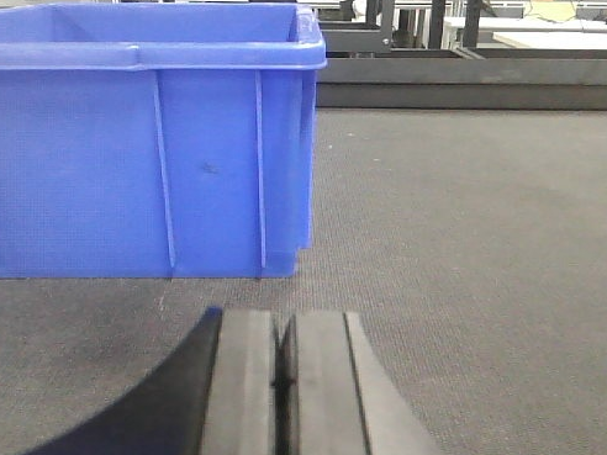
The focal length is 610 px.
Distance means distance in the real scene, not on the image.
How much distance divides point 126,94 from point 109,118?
0.068 ft

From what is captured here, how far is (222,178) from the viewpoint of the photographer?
40.8 cm

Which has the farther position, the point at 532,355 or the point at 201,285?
the point at 201,285

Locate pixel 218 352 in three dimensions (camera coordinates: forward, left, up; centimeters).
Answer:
(9.8, 1.4, -2.0)

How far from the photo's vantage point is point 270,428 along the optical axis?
0.270 ft

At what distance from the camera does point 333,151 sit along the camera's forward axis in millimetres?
768

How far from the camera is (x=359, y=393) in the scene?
0.09 m

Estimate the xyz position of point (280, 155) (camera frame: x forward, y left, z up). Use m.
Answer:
(0.406, 0.015, 0.048)

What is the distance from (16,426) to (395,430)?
0.893ft

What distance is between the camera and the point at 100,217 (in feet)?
1.36

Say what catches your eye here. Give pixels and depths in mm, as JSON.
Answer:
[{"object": "blue bin", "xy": [99, 151], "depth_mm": 393}]

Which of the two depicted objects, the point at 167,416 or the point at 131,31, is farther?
the point at 131,31

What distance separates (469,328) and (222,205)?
181 mm

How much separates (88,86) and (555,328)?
0.33m

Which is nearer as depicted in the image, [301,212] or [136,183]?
[136,183]

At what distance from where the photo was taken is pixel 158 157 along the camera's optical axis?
0.40 m

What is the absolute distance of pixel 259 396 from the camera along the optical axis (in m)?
0.09

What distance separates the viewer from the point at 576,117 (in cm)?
96.2
